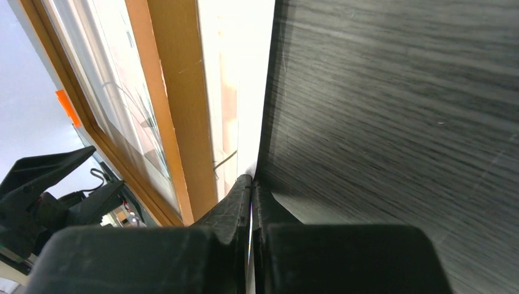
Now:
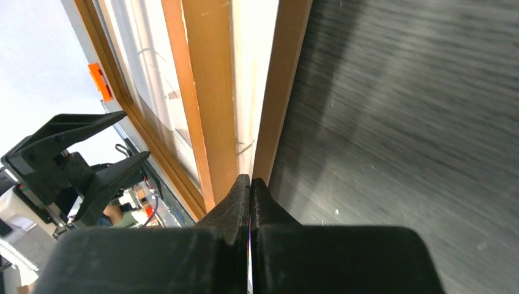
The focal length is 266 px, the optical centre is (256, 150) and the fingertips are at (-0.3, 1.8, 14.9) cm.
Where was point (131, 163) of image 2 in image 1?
[107, 195]
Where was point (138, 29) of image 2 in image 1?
[98, 64]
